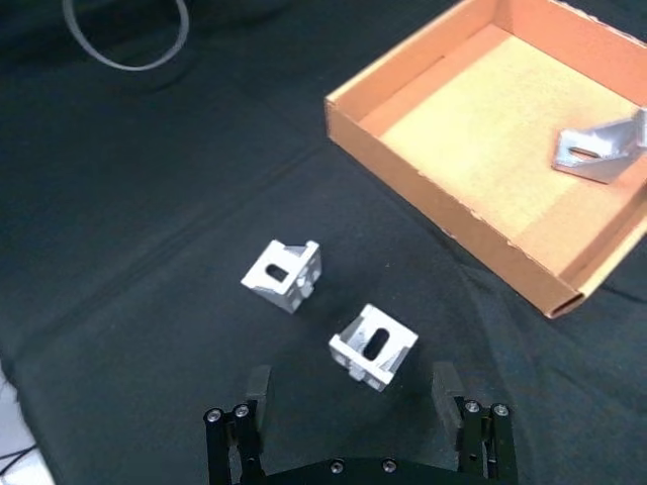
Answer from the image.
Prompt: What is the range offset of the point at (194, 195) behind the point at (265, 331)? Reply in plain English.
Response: Just about 4.5 cm.

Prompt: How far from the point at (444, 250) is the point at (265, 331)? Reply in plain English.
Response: Straight line: 12.7 cm.

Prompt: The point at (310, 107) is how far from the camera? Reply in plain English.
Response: Maybe 32.3 cm.

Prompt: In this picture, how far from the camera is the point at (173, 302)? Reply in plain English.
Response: It's roughly 25.4 cm from the lens.

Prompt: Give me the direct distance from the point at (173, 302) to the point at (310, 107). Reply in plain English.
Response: Close to 18.5 cm.

